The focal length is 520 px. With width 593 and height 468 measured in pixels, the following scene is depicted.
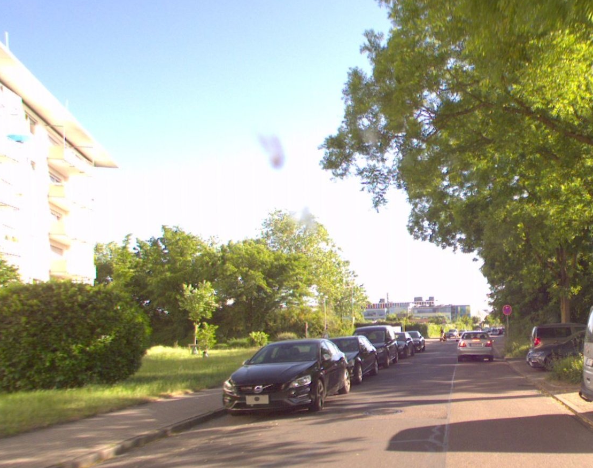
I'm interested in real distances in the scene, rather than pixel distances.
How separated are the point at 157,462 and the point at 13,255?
32102 millimetres

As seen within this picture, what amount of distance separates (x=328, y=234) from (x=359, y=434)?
2245 inches

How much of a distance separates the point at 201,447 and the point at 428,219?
2323 cm

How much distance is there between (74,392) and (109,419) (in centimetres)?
299

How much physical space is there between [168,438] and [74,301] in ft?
22.0

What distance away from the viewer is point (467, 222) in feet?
71.3

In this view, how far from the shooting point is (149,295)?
199ft

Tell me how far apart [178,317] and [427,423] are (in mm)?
53062

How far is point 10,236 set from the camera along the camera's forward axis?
40195 mm

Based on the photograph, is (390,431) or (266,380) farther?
(266,380)

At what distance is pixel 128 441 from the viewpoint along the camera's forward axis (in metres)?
8.26

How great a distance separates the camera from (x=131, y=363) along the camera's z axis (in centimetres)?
1538

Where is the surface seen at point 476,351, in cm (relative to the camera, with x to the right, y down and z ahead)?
(785, 495, 2143)

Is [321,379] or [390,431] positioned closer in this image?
[390,431]

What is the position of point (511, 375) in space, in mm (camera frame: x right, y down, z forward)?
(6930, 4428, 15416)

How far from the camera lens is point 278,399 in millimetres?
9721

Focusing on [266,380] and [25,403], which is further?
[25,403]

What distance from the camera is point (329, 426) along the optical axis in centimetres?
841

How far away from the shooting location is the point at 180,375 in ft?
55.8

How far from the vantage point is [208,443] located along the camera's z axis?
7.86m

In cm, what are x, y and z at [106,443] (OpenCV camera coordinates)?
(-260, 297, 809)

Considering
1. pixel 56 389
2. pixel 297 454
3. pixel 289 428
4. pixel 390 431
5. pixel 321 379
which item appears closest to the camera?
pixel 297 454

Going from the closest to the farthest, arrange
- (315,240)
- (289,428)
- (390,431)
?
(390,431) < (289,428) < (315,240)
